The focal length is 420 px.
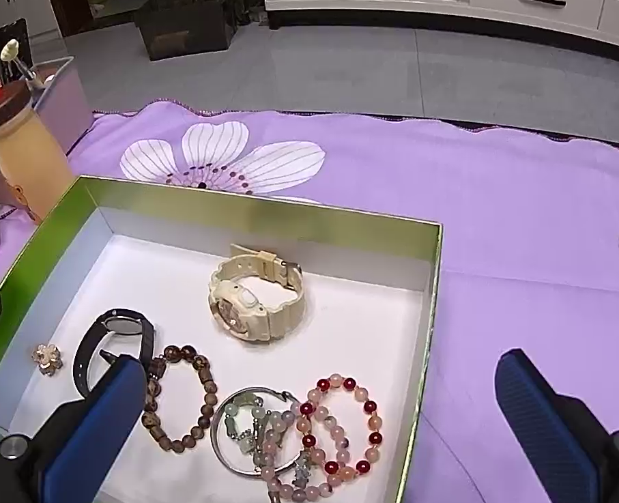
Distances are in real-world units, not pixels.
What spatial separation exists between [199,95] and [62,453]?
1451 millimetres

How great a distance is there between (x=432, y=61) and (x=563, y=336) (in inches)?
54.92

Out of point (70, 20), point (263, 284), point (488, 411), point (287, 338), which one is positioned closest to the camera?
point (488, 411)

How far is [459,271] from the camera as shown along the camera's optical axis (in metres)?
0.303

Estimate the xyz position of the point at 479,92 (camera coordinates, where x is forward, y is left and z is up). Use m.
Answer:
(1.255, -0.568, 0.531)

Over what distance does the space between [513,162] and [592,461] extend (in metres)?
0.370

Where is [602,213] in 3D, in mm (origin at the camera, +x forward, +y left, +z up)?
(324, -274, 33)

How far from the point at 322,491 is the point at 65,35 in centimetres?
283.6

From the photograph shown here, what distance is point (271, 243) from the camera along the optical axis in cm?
29.4

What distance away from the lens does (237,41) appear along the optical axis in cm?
160.7

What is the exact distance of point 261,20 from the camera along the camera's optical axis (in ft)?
5.619

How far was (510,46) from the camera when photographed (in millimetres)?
1468

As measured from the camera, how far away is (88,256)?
323mm

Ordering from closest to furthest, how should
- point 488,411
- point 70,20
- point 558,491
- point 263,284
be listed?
point 558,491 < point 488,411 < point 263,284 < point 70,20

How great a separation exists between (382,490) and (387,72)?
4.552ft

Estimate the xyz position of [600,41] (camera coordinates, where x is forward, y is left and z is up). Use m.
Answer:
(1.362, -1.296, 0.929)

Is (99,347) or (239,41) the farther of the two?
(239,41)

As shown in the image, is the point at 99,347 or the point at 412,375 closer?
the point at 412,375

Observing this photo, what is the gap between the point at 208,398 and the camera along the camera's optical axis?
0.827 ft

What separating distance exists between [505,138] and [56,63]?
1.775 ft

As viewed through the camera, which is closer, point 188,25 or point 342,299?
point 342,299

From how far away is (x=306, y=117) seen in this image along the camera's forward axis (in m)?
0.440

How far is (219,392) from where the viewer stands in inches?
10.19
